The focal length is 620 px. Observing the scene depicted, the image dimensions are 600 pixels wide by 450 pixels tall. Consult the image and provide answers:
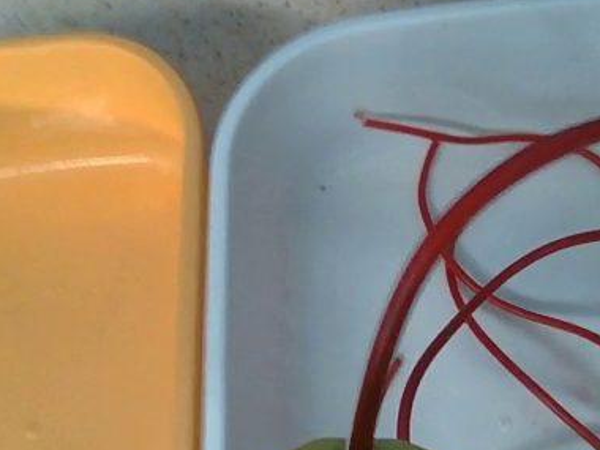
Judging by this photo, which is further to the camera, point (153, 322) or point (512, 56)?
point (153, 322)

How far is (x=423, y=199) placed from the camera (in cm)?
23.0

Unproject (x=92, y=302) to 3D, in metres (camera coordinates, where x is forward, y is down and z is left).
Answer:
(0.243, 0.030, 0.079)

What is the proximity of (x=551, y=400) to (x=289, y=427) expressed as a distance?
8.7 cm

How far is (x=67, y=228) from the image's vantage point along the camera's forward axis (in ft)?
0.843

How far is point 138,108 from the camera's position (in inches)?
9.15

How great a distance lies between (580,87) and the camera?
21.2 cm

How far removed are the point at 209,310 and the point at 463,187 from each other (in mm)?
113

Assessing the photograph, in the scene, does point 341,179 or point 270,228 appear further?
point 341,179

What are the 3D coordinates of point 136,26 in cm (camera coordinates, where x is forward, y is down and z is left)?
(29.7, -9.3, 7.6)

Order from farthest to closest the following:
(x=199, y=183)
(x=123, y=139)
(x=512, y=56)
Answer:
(x=123, y=139) > (x=512, y=56) > (x=199, y=183)

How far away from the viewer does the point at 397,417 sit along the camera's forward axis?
205 mm

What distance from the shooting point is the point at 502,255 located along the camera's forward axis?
0.220 metres

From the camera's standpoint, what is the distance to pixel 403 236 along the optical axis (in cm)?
22.9

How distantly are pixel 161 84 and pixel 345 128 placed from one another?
0.067 metres

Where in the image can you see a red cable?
[539, 172]

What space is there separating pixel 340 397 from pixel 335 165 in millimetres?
85

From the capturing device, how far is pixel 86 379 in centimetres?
23.2

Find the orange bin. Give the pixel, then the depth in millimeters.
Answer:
(19,300), 249 millimeters
